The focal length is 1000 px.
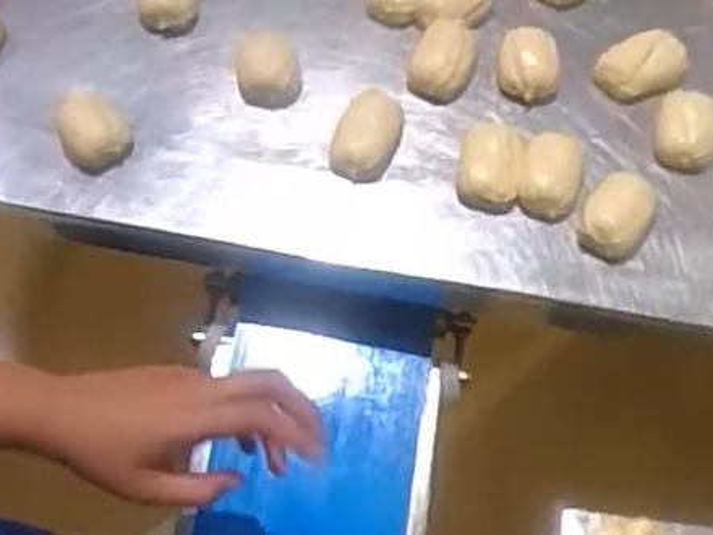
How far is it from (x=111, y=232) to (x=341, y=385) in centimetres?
20.7

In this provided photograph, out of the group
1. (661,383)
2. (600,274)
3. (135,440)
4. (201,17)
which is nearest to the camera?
(135,440)

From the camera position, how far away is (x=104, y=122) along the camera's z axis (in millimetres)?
720

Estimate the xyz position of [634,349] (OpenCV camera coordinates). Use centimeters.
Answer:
(39.3, 11.6, 141.9)

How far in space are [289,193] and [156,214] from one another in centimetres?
9.7

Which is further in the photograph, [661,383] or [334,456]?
[661,383]

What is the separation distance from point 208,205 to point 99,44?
18.1cm

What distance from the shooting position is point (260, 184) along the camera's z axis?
732mm

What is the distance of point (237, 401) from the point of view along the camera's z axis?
1.747 feet

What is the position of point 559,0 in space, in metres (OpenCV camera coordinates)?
(0.162, -0.213, 0.801)

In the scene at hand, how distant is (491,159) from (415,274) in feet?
0.329

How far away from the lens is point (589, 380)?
1445 mm

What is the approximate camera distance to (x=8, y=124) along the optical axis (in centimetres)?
74.6

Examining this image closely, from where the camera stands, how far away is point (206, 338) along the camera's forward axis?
777 mm

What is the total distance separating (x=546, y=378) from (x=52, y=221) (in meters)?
0.929

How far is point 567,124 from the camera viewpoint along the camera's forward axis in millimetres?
747

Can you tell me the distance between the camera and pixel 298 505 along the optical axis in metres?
0.732

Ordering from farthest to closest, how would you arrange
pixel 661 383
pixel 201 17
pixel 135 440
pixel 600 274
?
1. pixel 661 383
2. pixel 201 17
3. pixel 600 274
4. pixel 135 440

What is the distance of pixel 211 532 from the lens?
0.718 meters

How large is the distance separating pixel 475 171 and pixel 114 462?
32.9cm

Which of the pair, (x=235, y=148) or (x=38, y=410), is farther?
(x=235, y=148)

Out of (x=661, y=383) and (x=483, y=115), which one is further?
(x=661, y=383)

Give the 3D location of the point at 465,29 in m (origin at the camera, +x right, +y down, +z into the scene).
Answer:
(0.084, -0.182, 0.768)
